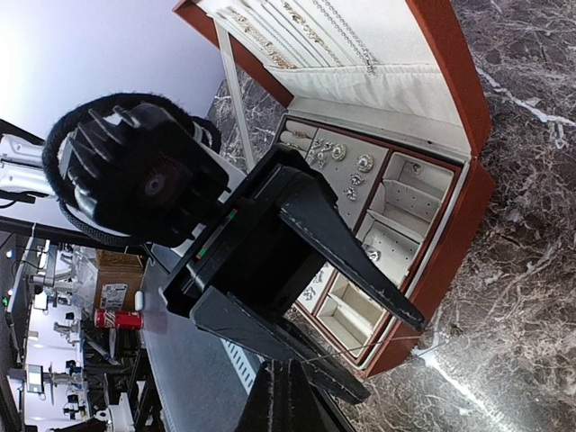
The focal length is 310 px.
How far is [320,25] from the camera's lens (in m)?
0.177

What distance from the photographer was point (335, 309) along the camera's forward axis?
23.9cm

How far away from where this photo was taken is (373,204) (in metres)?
0.227

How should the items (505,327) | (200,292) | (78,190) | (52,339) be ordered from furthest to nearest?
(52,339), (505,327), (200,292), (78,190)

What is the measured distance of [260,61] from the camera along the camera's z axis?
0.952 ft

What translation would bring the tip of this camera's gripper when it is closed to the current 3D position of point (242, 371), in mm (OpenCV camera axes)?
(-54, 171, 312)

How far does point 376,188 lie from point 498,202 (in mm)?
100

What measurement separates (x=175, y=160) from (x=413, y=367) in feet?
0.816

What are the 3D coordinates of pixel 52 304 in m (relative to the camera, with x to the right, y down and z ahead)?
(-2.825, 1.094, 3.015)

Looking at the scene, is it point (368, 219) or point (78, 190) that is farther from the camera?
point (368, 219)

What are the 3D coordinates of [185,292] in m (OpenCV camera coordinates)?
(-0.045, 0.036, 0.140)

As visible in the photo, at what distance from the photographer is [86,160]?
68mm

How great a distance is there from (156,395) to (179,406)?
0.665ft

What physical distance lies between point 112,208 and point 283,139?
0.276 m

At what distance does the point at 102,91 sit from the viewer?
1.966 ft

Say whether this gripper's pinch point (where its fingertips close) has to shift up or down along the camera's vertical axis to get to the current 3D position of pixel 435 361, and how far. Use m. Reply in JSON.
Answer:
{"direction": "down", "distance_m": 0.067}

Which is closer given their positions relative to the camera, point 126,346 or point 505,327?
point 505,327

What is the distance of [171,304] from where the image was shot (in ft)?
0.459

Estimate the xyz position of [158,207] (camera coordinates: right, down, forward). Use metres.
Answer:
(-0.037, -0.003, 0.090)

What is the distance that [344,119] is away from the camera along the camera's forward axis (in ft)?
0.868

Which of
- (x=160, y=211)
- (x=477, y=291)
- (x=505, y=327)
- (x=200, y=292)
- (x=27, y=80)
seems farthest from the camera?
(x=27, y=80)

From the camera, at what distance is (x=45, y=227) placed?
2.179 feet

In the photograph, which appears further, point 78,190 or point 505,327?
point 505,327

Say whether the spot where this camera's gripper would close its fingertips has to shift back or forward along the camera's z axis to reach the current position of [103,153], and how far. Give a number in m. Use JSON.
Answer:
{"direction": "back", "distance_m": 0.027}

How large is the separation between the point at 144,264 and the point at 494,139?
929 millimetres

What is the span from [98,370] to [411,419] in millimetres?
3133

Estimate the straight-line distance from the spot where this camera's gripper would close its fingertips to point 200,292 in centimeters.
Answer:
5.9
